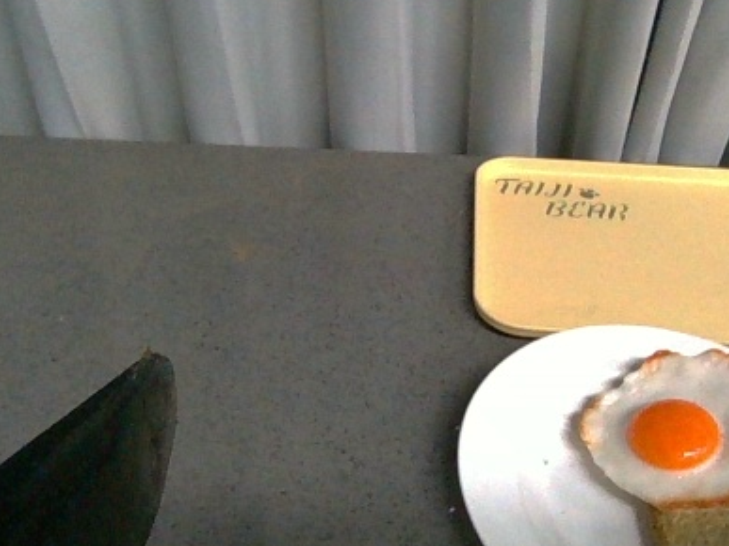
Give the depth of the surface at column 48, row 528 relative to the camera. A rough figure will do.
approx. 7 cm

Is the surface at column 185, row 520 farther from the camera than the surface at column 66, row 388, or is it the other way around?
the surface at column 66, row 388

between the surface at column 46, row 469 and the surface at column 680, row 499 which is further from camera
the surface at column 680, row 499

depth of the surface at column 566, row 255
A rough figure will do.
approx. 55 cm

